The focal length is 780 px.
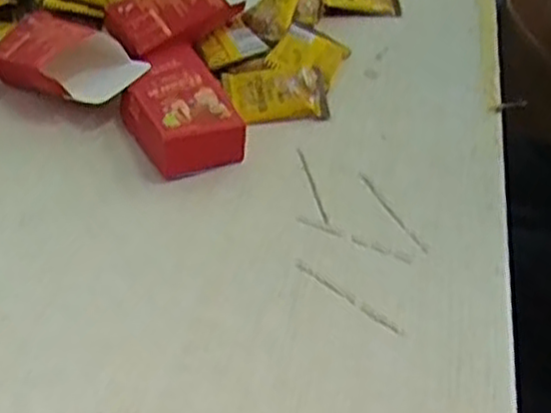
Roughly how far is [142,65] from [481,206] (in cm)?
31.7

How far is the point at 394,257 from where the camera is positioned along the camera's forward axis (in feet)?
1.803

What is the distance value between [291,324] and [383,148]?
0.217 m

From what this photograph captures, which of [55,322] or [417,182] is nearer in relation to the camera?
[55,322]

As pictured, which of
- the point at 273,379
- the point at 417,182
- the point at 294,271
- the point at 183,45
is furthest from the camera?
the point at 183,45

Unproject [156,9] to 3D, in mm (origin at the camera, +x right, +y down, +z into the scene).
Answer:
(-110, -182, 719)

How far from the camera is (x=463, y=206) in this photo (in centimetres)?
59.6

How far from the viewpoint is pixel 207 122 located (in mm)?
619

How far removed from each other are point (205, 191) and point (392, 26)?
0.311 meters

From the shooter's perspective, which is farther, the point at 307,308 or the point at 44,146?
the point at 44,146

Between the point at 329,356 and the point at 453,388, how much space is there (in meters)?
0.075

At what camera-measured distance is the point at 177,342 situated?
1.581 feet

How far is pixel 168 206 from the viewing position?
1.901 ft

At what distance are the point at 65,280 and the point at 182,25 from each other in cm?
28.9

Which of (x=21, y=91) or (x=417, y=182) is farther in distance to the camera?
(x=21, y=91)

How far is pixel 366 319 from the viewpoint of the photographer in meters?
0.502

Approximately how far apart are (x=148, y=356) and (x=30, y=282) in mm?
113

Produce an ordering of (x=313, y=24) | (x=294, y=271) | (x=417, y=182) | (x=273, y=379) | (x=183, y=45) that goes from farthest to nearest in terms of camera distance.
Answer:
(x=313, y=24) → (x=183, y=45) → (x=417, y=182) → (x=294, y=271) → (x=273, y=379)

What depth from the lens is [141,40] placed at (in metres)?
0.707

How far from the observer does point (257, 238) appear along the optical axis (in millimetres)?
564

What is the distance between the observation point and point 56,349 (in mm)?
473

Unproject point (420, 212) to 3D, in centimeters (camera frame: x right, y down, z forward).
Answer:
(10.8, 0.5, 58.5)

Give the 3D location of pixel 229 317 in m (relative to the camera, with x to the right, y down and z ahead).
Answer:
(-0.030, 0.072, 0.501)
